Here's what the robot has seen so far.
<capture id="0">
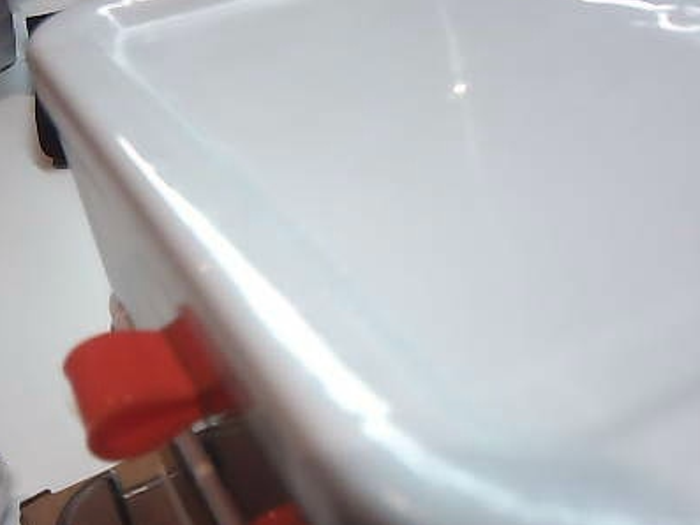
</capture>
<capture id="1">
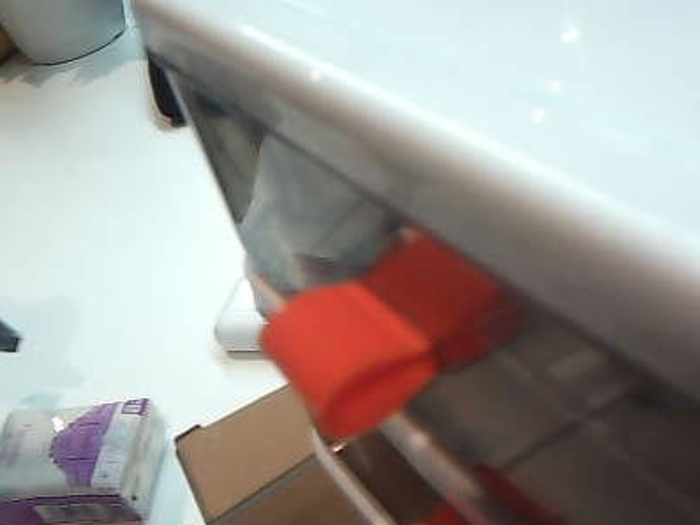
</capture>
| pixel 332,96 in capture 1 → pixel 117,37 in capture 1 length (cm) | 86 |
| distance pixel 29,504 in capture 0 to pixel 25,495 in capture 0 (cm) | 13 |
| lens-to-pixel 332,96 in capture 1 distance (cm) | 8 |
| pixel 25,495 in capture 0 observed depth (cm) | 37 |
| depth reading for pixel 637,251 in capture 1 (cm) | 6 |
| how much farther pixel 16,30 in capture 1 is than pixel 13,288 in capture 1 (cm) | 31 |
